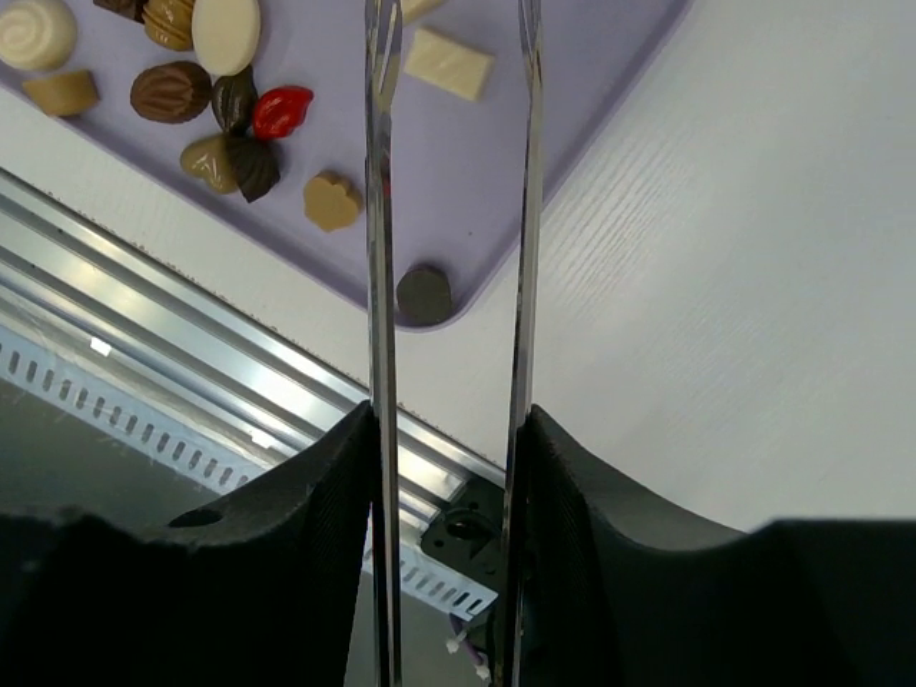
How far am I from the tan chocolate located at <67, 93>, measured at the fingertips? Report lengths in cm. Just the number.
23.8

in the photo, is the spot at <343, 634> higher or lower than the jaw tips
lower

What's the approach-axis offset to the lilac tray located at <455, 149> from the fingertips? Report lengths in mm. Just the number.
155

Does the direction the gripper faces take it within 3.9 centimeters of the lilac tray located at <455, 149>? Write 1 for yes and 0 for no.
1

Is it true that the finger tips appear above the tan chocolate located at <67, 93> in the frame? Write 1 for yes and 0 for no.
0

